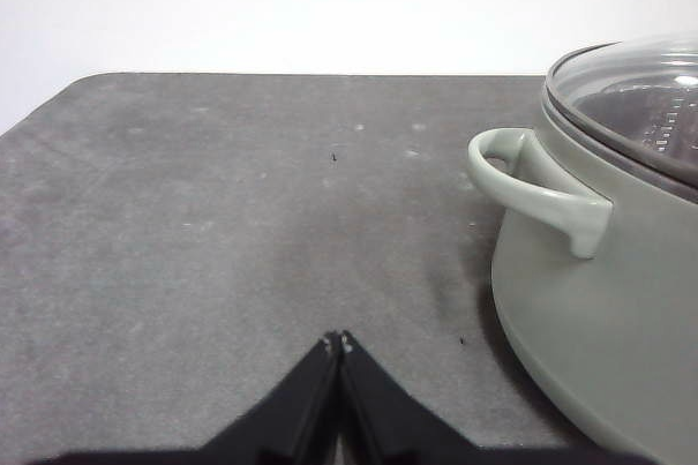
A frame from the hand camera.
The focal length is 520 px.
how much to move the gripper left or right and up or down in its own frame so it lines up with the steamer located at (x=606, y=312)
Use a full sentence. It's 10.4 centimeters right and 2.5 centimeters down in the gripper's frame.
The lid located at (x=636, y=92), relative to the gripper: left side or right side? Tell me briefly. Pretty sure it's right.
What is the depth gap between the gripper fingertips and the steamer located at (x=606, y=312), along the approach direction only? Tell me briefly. 6.7 centimeters or so.
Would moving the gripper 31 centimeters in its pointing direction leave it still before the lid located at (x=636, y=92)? Nope.
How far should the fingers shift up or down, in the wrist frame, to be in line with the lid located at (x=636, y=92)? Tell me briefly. Go 4.7 centimeters up.
